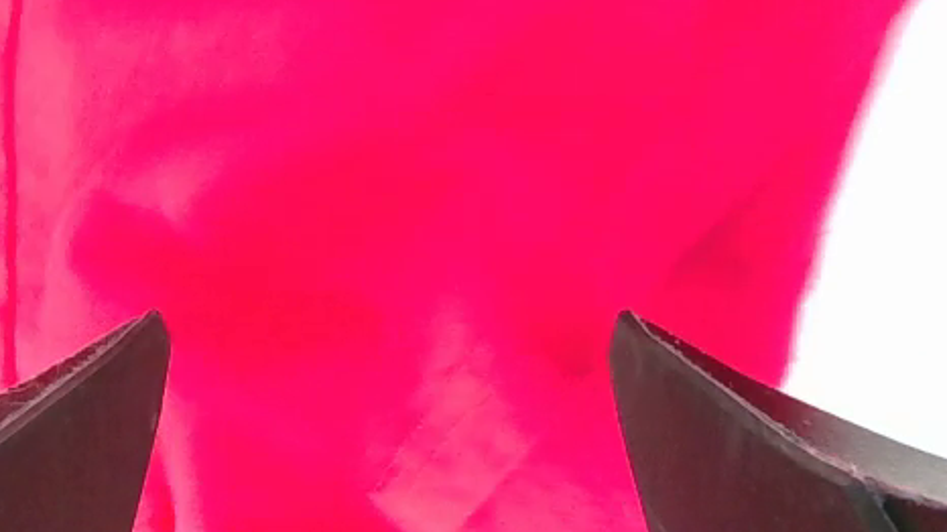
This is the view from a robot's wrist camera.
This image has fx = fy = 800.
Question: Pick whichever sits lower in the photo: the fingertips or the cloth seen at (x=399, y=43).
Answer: the fingertips

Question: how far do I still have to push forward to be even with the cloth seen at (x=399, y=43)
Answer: about 4.7 cm

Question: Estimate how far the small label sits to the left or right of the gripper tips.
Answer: right 1.5 cm

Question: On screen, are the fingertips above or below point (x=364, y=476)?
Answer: above

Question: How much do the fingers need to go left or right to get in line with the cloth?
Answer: right 0.3 cm

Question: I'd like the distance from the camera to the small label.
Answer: about 18.0 cm

